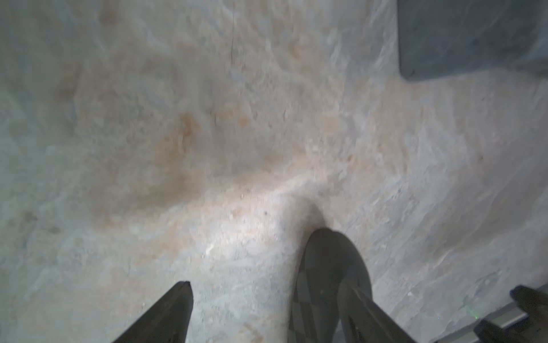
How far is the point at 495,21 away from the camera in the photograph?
3.11 inches

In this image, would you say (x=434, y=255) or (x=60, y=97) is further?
(x=434, y=255)

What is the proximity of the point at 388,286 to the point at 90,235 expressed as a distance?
248mm

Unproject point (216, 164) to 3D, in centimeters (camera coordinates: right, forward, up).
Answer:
(-3.2, 12.0, 0.8)

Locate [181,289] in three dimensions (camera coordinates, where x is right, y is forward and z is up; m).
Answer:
(-0.038, 0.086, -0.046)

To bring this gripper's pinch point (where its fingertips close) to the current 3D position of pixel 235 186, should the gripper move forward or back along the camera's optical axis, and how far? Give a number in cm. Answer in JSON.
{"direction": "forward", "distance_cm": 3.1}

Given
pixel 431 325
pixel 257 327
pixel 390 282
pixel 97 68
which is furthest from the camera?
pixel 431 325

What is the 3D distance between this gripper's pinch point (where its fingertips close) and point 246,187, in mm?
57

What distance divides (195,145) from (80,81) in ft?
0.197

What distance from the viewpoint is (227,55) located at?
0.104m

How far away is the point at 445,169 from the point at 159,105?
21.8cm

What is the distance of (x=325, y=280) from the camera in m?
0.127

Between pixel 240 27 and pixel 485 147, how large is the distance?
215 mm

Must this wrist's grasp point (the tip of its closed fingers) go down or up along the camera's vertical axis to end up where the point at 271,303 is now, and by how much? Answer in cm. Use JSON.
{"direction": "down", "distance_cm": 4.9}

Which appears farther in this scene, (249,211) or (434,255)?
(434,255)

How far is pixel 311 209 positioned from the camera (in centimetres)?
14.4

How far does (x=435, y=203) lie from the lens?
17.0 cm

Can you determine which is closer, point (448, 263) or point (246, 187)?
point (246, 187)

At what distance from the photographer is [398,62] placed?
125 mm

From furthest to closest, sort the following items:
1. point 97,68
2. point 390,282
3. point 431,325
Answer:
1. point 431,325
2. point 390,282
3. point 97,68

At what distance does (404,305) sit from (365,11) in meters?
0.254

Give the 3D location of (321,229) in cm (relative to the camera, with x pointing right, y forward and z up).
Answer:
(4.1, 14.8, -3.7)

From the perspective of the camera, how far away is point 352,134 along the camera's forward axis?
0.133 meters

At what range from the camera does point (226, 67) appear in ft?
0.348

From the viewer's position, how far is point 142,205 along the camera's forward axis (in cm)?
11.8

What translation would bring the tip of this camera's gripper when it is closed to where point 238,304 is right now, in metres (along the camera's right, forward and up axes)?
(-0.023, 0.060, -0.045)

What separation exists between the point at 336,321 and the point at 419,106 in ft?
0.487
